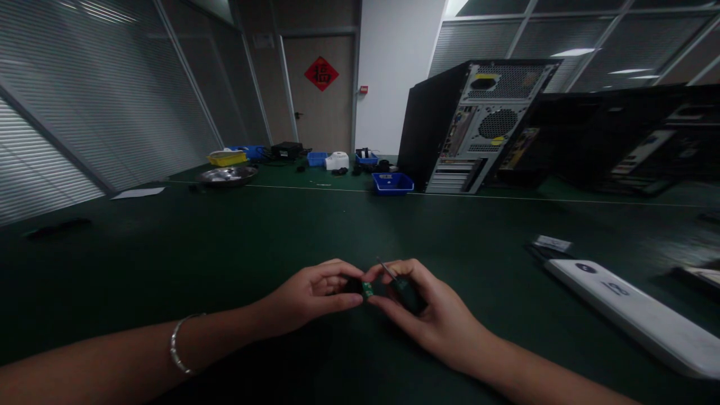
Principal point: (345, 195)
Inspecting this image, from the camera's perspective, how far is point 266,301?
0.18 m

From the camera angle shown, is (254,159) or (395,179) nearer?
(395,179)

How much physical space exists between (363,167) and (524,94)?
52.6cm

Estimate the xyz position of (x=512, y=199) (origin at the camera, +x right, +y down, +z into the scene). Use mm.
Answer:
(531, 16, 555)

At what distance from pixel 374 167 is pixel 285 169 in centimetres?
42.7

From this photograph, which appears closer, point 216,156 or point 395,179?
point 395,179

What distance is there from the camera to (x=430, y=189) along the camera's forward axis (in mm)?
576

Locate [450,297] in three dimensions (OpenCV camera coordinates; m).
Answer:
(0.096, 0.125, 0.161)

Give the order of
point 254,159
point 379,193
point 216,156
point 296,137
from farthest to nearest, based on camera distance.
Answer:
point 296,137 → point 254,159 → point 216,156 → point 379,193

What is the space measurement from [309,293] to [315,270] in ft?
0.10

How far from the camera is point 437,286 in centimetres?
16.8

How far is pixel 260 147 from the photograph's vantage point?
1040 mm

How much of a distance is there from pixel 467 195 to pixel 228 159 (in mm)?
1078

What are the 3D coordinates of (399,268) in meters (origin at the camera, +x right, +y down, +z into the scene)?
(0.057, 0.103, 0.186)

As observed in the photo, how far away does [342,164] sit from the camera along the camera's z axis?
808 millimetres

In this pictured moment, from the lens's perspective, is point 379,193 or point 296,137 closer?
point 379,193

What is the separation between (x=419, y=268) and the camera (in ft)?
0.59

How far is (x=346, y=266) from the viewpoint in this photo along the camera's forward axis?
0.719 ft

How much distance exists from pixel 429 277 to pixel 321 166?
777mm

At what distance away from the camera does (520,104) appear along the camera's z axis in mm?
405

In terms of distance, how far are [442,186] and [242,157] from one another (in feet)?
3.16

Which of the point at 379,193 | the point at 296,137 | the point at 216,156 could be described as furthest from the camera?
the point at 296,137

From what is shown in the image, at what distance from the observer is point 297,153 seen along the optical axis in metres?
1.00
